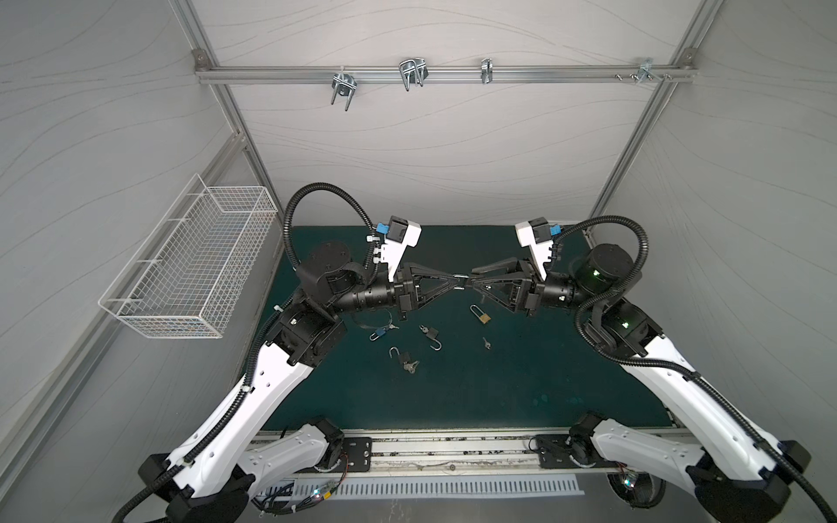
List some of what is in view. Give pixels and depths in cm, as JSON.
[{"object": "black padlock open shackle", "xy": [432, 333], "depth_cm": 94.8}, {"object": "brass padlock", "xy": [483, 316], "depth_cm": 98.0}, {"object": "black padlock with keys", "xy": [405, 358], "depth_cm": 89.8}, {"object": "aluminium base rail", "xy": [348, 446], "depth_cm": 76.1}]
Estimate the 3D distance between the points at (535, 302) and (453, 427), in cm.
48.5
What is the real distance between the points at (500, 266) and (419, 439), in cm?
51.6
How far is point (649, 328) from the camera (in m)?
0.474
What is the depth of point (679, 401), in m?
0.433
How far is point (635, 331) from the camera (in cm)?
46.7
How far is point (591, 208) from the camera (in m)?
1.229
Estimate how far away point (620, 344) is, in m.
0.457
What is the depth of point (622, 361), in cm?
44.3
